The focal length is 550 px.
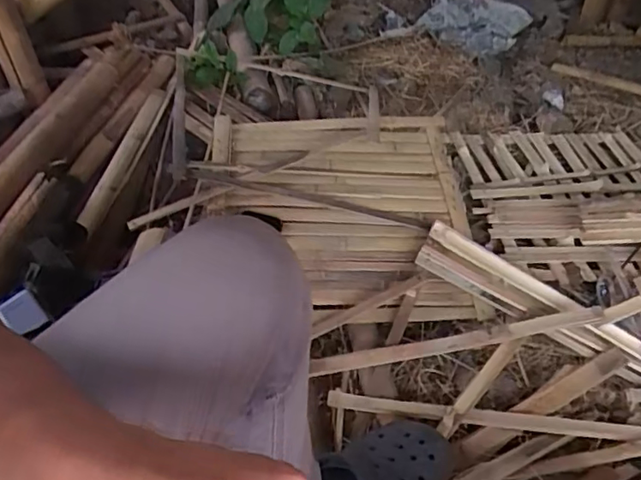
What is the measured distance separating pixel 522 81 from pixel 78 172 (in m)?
1.371

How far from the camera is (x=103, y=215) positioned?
38.37 inches

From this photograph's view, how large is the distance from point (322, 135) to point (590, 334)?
63.1 centimetres

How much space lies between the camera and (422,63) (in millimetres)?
1552

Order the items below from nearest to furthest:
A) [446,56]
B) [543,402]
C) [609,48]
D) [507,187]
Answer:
[543,402] < [507,187] < [446,56] < [609,48]

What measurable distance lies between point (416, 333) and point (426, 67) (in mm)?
892

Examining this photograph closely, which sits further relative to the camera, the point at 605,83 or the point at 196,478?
the point at 605,83

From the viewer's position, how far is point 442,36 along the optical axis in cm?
175.2

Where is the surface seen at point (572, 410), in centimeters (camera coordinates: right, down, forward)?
(39.6, 26.8, 85.9)

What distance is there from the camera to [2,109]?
42.51 inches

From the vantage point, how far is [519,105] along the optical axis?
1.575m

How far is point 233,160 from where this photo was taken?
1.068 metres

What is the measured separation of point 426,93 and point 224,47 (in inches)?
23.09

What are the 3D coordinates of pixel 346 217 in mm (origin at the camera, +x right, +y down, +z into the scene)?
(50, -43, 1041)

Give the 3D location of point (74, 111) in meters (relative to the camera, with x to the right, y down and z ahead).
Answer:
(-0.469, -0.245, 1.069)

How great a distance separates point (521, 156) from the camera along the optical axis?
143.5 centimetres

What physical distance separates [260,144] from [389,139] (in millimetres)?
280

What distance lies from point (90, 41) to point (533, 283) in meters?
1.086

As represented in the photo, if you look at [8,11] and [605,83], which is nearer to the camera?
[8,11]

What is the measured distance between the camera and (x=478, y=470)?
768 millimetres

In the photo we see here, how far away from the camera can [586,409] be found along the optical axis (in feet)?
2.872

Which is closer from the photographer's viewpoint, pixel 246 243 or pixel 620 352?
pixel 246 243

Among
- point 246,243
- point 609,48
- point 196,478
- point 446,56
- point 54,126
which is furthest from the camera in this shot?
point 609,48
